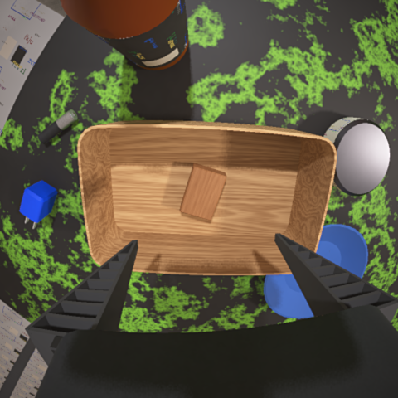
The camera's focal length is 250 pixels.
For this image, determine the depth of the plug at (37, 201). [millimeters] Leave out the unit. 230
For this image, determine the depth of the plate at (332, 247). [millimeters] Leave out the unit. 292
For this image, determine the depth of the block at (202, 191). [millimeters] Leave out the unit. 245
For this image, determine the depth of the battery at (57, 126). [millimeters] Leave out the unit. 226
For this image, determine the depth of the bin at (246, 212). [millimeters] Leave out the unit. 274
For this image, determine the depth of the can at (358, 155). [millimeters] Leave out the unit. 219
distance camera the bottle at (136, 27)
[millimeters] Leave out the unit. 101
